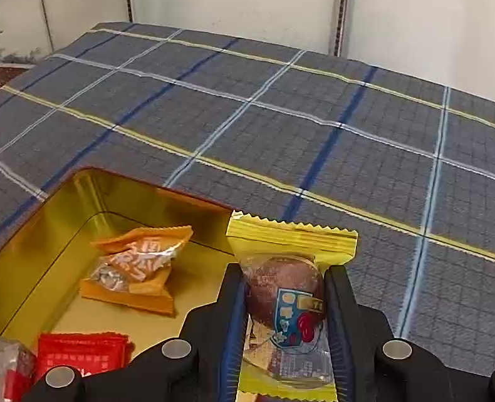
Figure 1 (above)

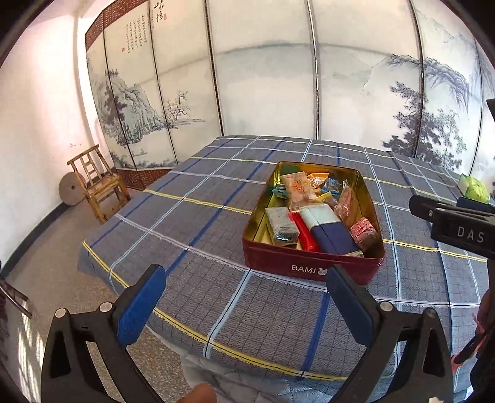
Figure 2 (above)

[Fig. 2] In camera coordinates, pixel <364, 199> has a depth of 29.1cm.
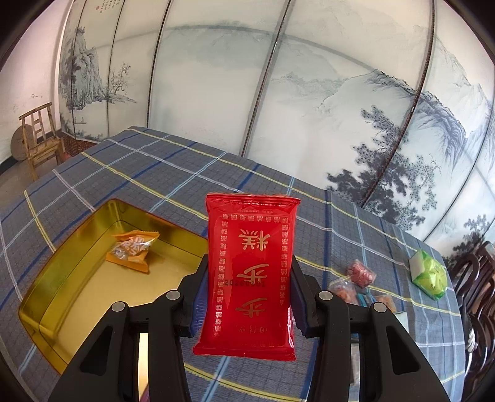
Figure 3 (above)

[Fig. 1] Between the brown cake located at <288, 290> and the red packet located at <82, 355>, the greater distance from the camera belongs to the red packet.
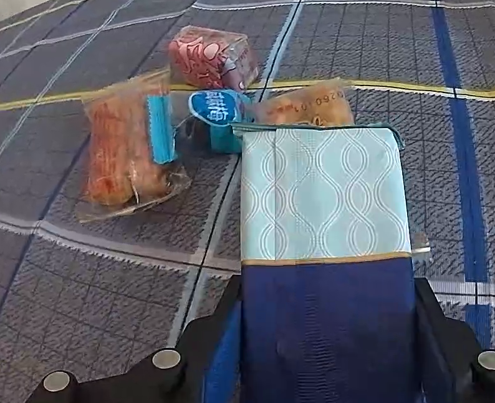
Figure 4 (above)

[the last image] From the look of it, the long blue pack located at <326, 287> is 10.5cm from the camera.
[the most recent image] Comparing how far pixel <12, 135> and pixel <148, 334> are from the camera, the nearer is pixel <148, 334>.
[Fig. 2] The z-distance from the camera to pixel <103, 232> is 33.3cm.
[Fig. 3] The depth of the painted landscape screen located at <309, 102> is 52.0cm.
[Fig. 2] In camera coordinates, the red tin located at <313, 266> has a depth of 20.3cm.
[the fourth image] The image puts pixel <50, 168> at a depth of 22.0cm.
